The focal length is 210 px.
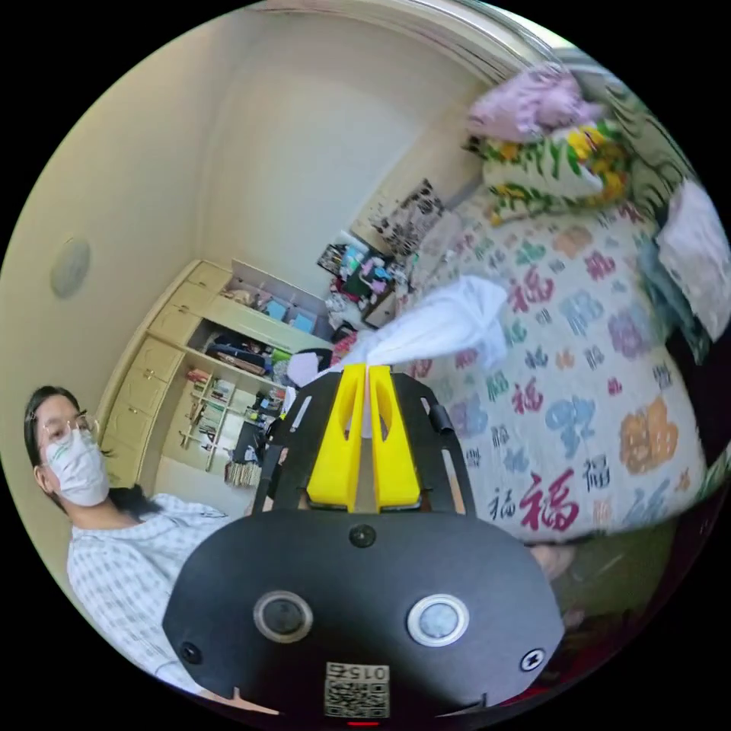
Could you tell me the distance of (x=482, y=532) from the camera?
0.139 ft

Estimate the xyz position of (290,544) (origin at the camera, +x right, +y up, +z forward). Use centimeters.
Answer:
(-1.9, -4.3, 4.1)

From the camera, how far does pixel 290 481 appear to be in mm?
61

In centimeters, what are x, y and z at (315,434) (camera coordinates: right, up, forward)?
(-2.0, -2.4, 7.7)

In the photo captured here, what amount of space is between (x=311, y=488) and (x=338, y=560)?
2.5cm

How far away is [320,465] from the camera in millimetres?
66

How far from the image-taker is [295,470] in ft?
0.212

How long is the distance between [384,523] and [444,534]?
1.6cm

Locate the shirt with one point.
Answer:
(449,324)

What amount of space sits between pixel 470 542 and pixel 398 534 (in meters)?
0.019

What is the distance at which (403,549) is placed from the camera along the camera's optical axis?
41mm

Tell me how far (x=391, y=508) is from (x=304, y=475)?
0.029m

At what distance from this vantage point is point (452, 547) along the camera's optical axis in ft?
0.132

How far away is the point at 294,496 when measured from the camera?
2.25 inches

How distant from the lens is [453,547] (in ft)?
0.132
